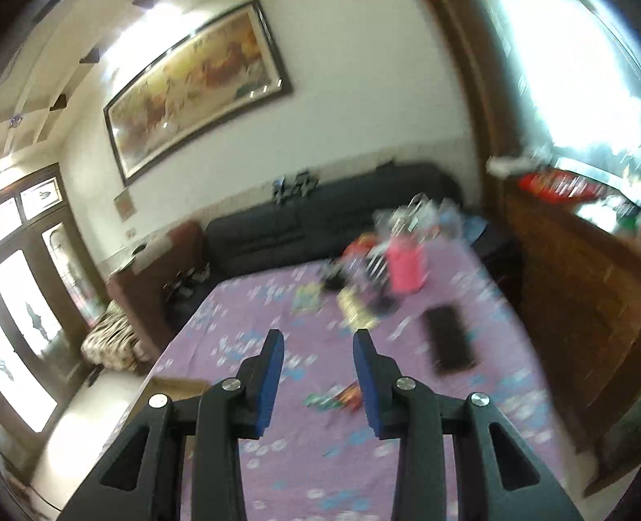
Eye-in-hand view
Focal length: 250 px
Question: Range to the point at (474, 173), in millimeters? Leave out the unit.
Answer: 1543

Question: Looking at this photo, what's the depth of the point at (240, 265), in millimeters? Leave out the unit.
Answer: 1739

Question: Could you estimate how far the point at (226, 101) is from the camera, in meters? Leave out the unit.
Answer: 1.520

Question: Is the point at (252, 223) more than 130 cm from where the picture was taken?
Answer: yes

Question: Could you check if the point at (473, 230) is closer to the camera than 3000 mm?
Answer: yes

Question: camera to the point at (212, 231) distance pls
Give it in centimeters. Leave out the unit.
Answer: 182.0

